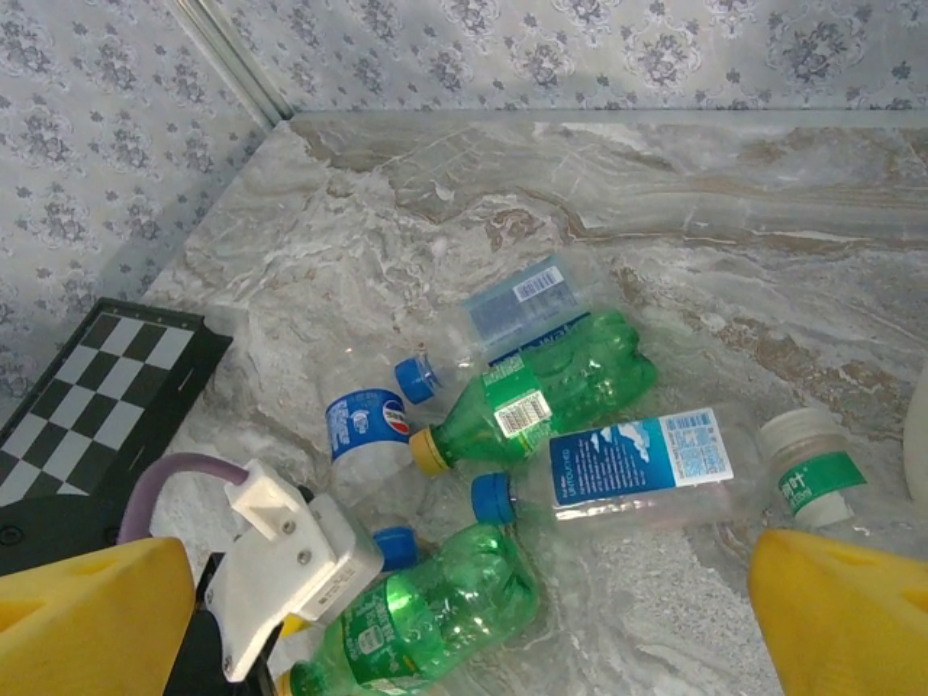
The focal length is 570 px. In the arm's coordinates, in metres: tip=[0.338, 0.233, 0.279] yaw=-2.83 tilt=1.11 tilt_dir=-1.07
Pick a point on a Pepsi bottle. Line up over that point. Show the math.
Pepsi bottle: pixel (355, 428)
Where the gripper would land: (656, 694)
Offset right in the image ≈ -0.154 m
Offset up in the image ≈ 0.154 m
Image right, in the arm's axes = (cos(yaw), sin(yaw)) = (cos(-2.83), sin(-2.83)) = (-0.952, -0.307)
Image up, in the arm's axes = (-sin(yaw), cos(yaw)) = (0.307, -0.952)
Move = offset right · image right + offset up · image up = -0.154 · (-0.952, -0.307) + 0.154 · (0.307, -0.952) = (0.194, -0.099) m
Target = tip + move = (0.338, 0.233) + (0.194, -0.099) = (0.532, 0.134) m
Distance to move = √(0.194² + (-0.099)²) = 0.218 m
Already lined up (within 0.02 m)? 0.218 ≥ 0.02, so no
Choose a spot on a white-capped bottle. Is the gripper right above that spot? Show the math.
White-capped bottle: pixel (812, 471)
Where the gripper would land: (656, 694)
Offset right in the image ≈ 0.097 m
Offset up in the image ≈ 0.086 m
Image right, in the arm's axes = (cos(yaw), sin(yaw)) = (cos(-2.83), sin(-2.83)) = (-0.952, -0.307)
Image up, in the arm's axes = (-sin(yaw), cos(yaw)) = (0.307, -0.952)
Move = offset right · image right + offset up · image up = 0.097 · (-0.952, -0.307) + 0.086 · (0.307, -0.952) = (-0.066, -0.112) m
Target = tip + move = (0.338, 0.233) + (-0.066, -0.112) = (0.272, 0.121) m
Distance to move = √((-0.066)² + (-0.112)²) = 0.130 m
Lined up (within 0.02 m)? 0.130 ≥ 0.02, so no
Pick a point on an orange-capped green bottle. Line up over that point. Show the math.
Orange-capped green bottle: pixel (537, 392)
Where the gripper would land: (656, 694)
Offset right in the image ≈ -0.031 m
Offset up in the image ≈ 0.153 m
Image right, in the arm's axes = (cos(yaw), sin(yaw)) = (cos(-2.83), sin(-2.83)) = (-0.952, -0.307)
Image up, in the arm's axes = (-sin(yaw), cos(yaw)) = (0.307, -0.952)
Move = offset right · image right + offset up · image up = -0.031 · (-0.952, -0.307) + 0.153 · (0.307, -0.952) = (0.076, -0.136) m
Target = tip + move = (0.338, 0.233) + (0.076, -0.136) = (0.414, 0.097) m
Distance to move = √(0.076² + (-0.136)²) = 0.156 m
Already lined up (within 0.02 m)? 0.156 ≥ 0.02, so no
